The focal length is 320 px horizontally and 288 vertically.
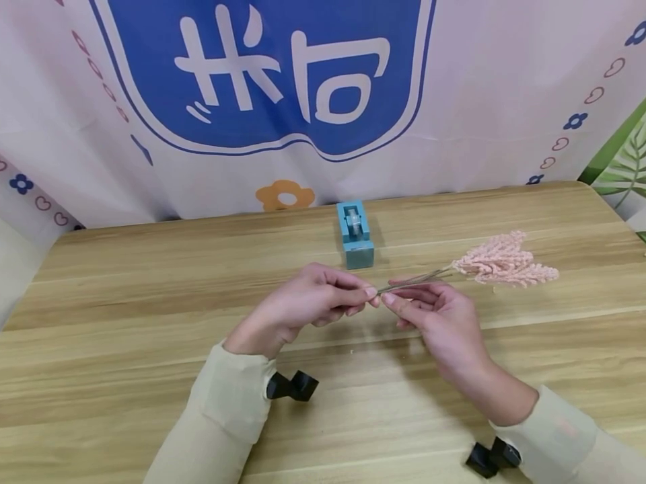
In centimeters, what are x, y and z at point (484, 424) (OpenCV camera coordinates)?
(18.4, 23.3, 35.8)

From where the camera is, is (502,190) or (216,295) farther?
(502,190)

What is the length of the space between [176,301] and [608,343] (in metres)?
0.605

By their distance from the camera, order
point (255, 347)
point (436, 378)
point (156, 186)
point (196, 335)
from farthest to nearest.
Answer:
1. point (156, 186)
2. point (196, 335)
3. point (436, 378)
4. point (255, 347)

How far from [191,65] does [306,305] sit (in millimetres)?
329

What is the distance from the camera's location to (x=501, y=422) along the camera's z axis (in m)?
0.300

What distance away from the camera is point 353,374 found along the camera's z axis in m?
0.408

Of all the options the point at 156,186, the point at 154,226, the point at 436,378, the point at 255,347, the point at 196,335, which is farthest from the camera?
the point at 154,226

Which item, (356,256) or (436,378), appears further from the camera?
(356,256)

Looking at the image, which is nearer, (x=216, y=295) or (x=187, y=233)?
(x=216, y=295)

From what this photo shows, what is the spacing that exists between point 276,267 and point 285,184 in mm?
162

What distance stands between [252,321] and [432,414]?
0.817 ft

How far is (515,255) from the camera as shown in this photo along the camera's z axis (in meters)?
0.345

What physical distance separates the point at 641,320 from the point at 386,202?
1.405 ft

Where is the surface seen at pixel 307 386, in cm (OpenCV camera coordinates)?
(-1.6, 16.4, 33.2)

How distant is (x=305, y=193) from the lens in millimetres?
594

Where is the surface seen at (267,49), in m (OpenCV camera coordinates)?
(-0.065, -0.253, 0.389)

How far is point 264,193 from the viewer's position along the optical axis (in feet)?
1.911

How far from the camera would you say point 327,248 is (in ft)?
1.811

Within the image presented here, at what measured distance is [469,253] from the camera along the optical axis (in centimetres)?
35.3

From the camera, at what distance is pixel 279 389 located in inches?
12.23

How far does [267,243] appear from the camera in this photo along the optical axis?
566 millimetres

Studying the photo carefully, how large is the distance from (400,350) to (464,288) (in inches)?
5.79
